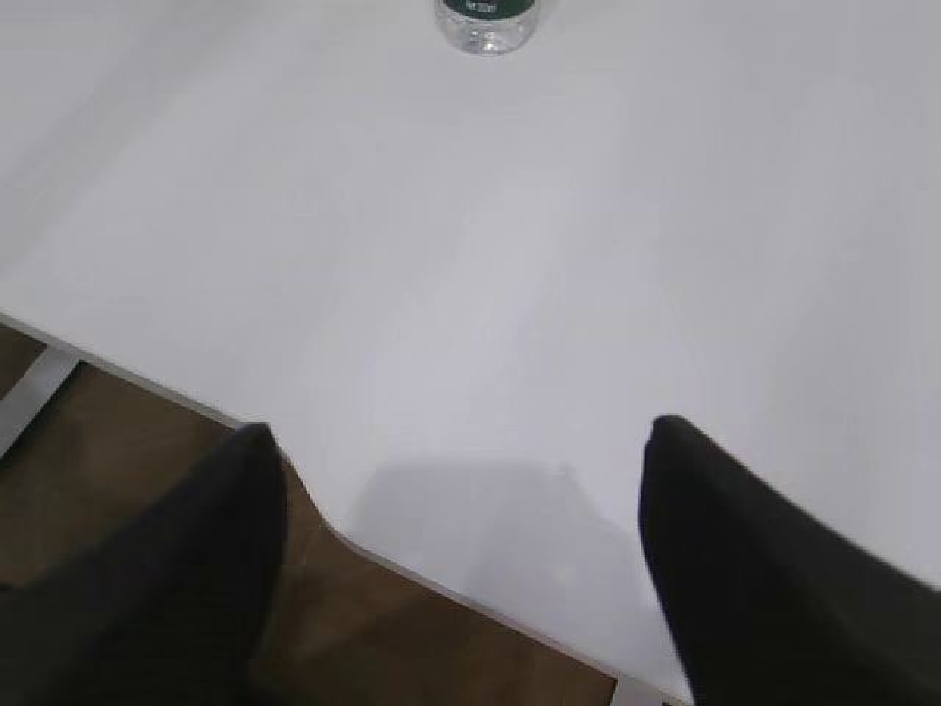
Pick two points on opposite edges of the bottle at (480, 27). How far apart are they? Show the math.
True size ≈ 5.3 cm
Edge pixels: (440, 27), (534, 27)
Size in pixels = 534 - 440 = 94 px
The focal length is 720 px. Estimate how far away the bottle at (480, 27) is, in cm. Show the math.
Depth = focal length · true size / size in pixels = 720 · 5.3 / 94 = 40.6 cm
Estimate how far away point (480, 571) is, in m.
0.256
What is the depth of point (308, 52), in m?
0.394
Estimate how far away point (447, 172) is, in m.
0.353
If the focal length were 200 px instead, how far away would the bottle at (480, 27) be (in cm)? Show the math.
Depth = focal length · true size / size in pixels = 200 · 5.3 / 94 = 11.3 cm
